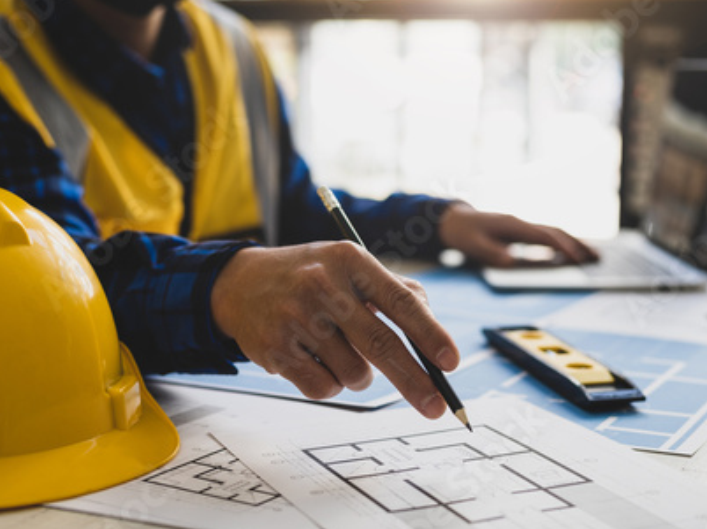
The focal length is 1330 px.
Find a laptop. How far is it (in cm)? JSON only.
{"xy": [674, 190], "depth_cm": 144.8}
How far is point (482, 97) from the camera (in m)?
1.732
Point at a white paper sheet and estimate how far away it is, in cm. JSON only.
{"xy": [215, 477], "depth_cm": 78.0}
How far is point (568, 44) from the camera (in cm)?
165.8
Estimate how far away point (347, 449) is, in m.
0.814
